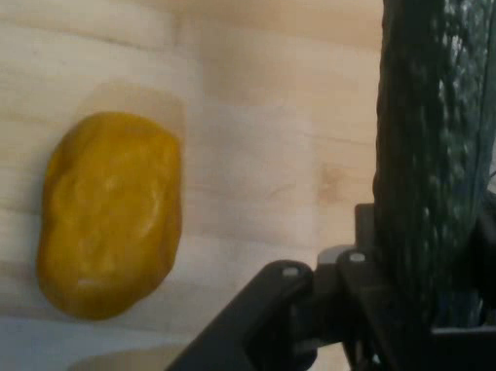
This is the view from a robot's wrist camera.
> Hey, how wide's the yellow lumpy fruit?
2.4 inches
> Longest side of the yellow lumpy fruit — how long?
3.7 inches
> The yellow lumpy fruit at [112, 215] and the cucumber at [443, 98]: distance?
6.8 inches
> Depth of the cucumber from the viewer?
5.5 inches
